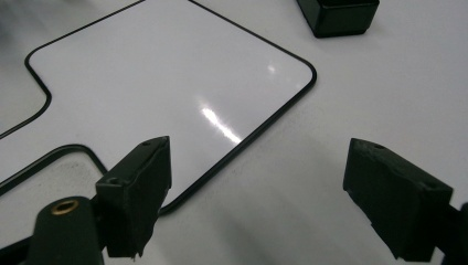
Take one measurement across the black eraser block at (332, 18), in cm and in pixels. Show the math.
True size ≈ 5.4 cm
Edge pixels: (306, 18), (372, 18)
Apparent size = 372 - 306 = 66 px
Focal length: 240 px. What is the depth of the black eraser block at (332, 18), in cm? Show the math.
Depth = focal length · true size / apparent size = 240 · 5.4 / 66 = 19.6 cm
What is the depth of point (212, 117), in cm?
16.0
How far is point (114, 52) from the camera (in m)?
0.21
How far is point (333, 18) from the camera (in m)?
0.20
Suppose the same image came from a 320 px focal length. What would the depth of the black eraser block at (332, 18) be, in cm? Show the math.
Depth = focal length · true size / apparent size = 320 · 5.4 / 66 = 26.2 cm
